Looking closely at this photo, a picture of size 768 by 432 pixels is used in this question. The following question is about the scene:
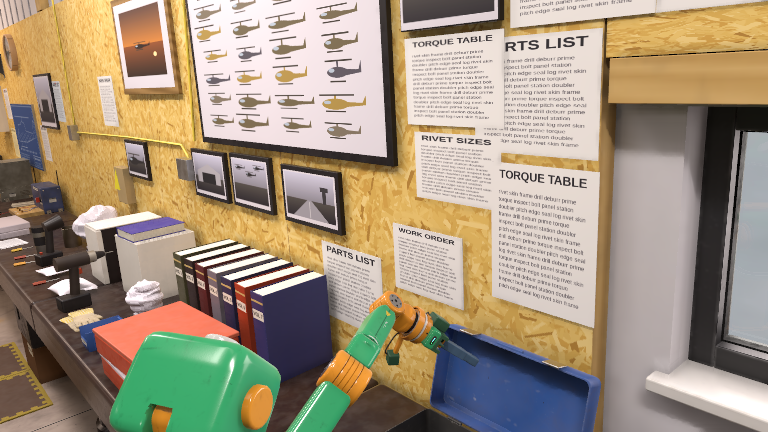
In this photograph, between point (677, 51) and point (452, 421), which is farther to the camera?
point (452, 421)

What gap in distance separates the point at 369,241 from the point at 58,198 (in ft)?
12.114

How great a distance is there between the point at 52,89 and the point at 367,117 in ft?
11.569

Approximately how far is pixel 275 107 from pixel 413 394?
1.014 meters

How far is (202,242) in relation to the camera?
269.4cm

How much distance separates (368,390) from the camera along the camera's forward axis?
1772 millimetres

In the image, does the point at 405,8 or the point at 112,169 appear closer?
the point at 405,8

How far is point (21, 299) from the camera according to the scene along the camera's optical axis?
9.173 ft

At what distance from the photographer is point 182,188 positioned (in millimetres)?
2746

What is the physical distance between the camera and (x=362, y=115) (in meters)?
1.617

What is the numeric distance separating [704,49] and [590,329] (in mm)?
581

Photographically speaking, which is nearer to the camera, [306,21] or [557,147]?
[557,147]

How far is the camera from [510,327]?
1.390 m

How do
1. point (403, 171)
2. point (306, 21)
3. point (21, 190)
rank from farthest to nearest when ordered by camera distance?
point (21, 190), point (306, 21), point (403, 171)

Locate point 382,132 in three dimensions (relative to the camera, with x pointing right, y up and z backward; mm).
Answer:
(-4, 222, -1568)

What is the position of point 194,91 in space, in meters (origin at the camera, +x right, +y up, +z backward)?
(-0.786, 0.516, -2.440)

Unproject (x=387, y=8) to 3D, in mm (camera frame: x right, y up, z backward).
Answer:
(9, 518, -1469)

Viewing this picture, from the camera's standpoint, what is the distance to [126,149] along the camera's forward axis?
3.183 metres

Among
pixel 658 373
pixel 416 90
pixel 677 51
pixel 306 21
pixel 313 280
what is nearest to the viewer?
pixel 677 51

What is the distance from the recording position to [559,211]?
1.219 meters

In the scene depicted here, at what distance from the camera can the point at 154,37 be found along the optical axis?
2.594 meters

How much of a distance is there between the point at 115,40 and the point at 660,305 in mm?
2896

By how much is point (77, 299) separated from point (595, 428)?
2.159 m
